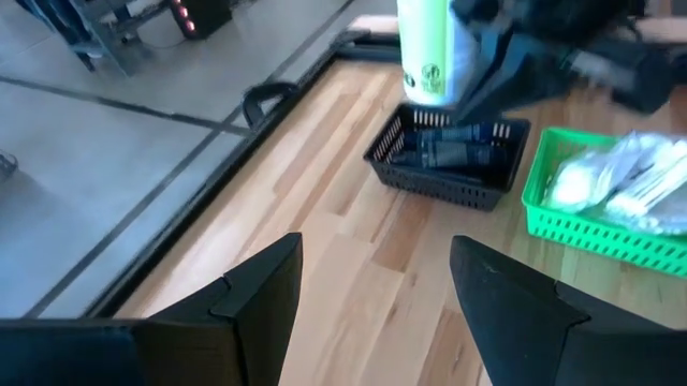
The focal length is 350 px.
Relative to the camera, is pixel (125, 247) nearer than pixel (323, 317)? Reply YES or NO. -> NO.
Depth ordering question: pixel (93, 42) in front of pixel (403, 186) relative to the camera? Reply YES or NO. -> NO.
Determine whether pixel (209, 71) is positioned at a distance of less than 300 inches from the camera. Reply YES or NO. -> YES.
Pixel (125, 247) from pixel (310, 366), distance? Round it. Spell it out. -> Seventy inches.
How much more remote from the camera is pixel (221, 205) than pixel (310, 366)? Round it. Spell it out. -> Six inches.
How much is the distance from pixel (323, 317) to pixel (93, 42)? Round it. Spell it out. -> One hundred sixty-one inches.
